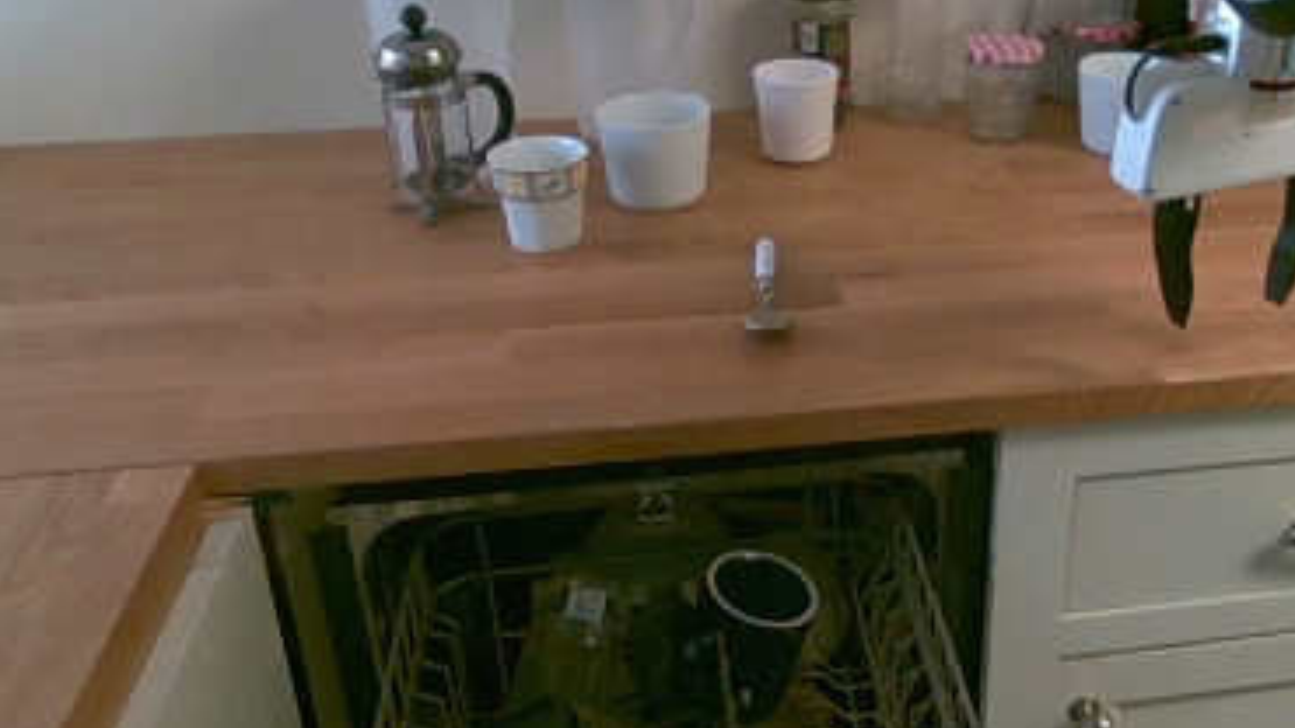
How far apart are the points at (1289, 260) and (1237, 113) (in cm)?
13.4
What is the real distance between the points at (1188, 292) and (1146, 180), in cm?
10.0
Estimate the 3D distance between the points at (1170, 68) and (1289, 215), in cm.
16.2
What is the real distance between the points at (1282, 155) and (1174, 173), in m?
0.084
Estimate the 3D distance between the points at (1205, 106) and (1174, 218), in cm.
7.7
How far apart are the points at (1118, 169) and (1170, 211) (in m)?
0.049
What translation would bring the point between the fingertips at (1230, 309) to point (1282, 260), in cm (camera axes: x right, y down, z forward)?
3.6, -3.3, 0.3
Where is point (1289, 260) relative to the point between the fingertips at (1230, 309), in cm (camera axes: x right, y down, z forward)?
3.9, -3.3, -0.3
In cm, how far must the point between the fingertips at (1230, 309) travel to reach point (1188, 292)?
5.4
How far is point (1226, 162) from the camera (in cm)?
86.4
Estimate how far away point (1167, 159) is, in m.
0.843
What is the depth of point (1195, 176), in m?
0.857
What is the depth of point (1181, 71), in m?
0.839
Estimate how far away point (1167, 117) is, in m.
0.830
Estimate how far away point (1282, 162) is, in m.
0.884
